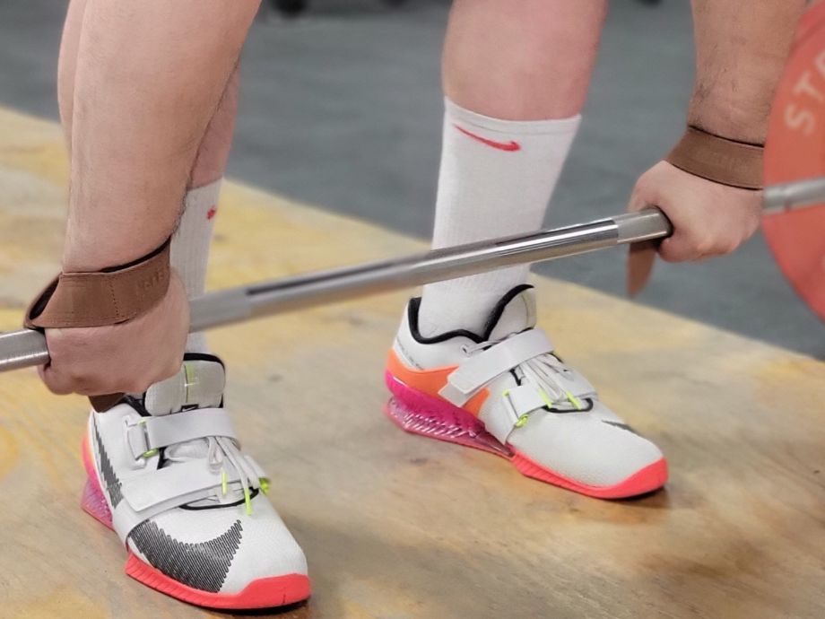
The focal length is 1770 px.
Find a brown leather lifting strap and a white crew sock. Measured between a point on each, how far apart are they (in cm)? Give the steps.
Brown leather lifting strap: at (102, 300), depth ≈ 122.4 cm
White crew sock: at (489, 204), depth ≈ 160.2 cm
Gap across the image ≈ 29.7 cm
Depth gap = 160.2 − 122.4 = 37.8 cm
Straight-line distance = √(gap across the image² + depth gap²) = √(29.7² + 37.8²) = 48.1 cm
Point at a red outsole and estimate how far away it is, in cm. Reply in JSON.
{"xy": [475, 437], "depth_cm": 167.2}
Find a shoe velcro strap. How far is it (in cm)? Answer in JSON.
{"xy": [171, 490], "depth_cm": 143.6}
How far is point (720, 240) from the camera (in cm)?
146.0
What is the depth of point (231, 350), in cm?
186.9
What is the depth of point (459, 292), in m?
1.64
